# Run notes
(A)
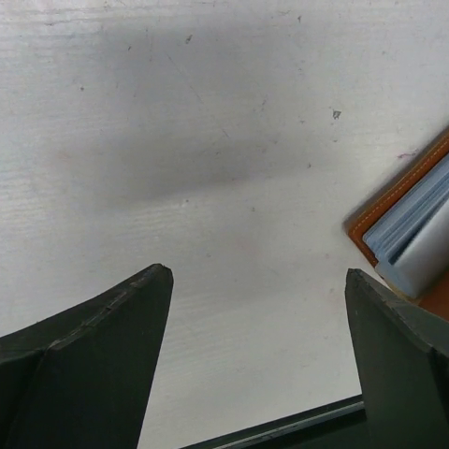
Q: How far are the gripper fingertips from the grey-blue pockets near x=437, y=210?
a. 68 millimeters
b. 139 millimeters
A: b
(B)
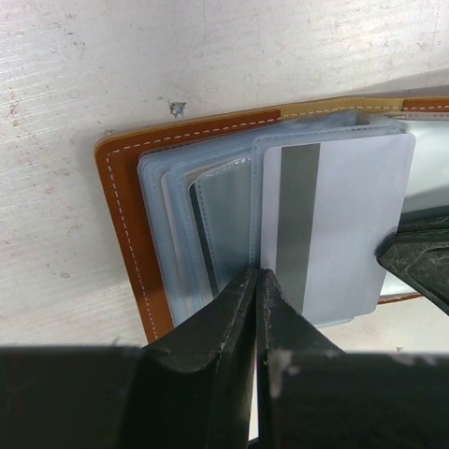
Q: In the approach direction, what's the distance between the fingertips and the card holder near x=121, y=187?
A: 6 millimeters
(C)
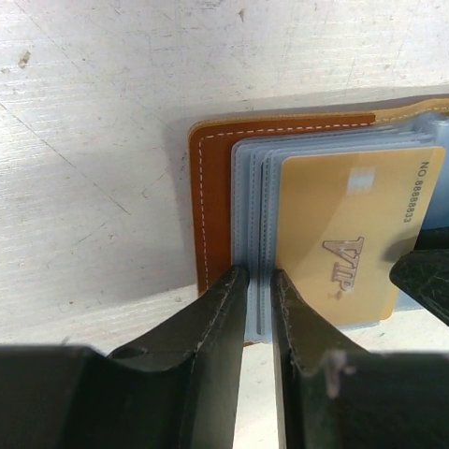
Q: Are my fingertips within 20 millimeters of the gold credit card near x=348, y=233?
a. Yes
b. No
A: b
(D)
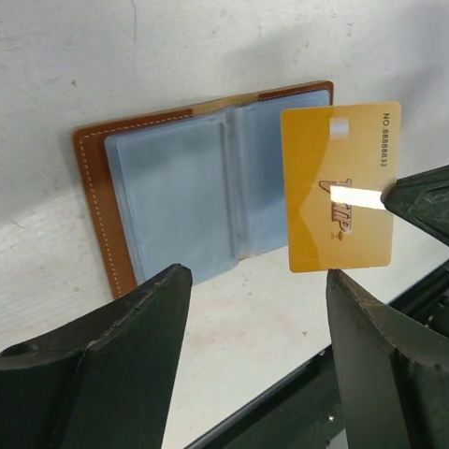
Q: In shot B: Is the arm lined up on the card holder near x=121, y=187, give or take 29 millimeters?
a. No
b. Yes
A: a
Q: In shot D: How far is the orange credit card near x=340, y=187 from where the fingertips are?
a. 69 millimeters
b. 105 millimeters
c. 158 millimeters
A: a
